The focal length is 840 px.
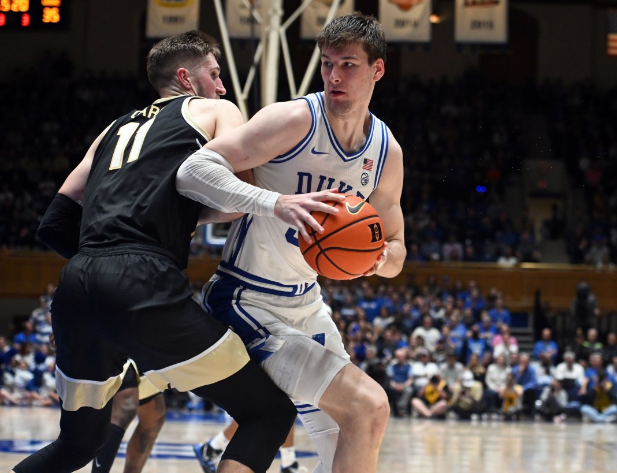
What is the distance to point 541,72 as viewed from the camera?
25297 mm

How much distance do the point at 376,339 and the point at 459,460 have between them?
6562mm

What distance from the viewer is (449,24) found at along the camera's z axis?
82.0 feet

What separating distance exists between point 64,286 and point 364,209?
1.16 metres

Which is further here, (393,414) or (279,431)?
(393,414)

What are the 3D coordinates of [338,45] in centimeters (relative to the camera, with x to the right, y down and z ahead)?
(12, -77, 339)

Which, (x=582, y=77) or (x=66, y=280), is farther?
(x=582, y=77)

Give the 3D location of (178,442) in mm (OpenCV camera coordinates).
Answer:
(-1376, 2182, 8867)

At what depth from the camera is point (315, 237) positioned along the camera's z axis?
3.11 metres

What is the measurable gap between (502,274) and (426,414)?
612 cm

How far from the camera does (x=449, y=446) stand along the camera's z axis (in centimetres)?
930

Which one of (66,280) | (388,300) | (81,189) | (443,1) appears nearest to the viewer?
(66,280)

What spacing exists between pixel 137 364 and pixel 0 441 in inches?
228

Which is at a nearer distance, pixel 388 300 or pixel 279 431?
pixel 279 431

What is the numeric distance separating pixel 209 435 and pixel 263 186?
6.58 meters

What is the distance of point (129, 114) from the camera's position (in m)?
3.60

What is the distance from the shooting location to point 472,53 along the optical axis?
25406 millimetres

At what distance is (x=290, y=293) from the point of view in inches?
140

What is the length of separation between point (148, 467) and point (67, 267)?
411cm

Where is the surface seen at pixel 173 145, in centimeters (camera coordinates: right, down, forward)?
(-53, -36, 329)

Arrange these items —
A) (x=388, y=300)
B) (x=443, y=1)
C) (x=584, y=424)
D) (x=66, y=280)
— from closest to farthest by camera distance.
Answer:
(x=66, y=280), (x=584, y=424), (x=388, y=300), (x=443, y=1)

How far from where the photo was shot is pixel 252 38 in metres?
13.2

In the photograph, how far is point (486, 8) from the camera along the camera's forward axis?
15.2 meters
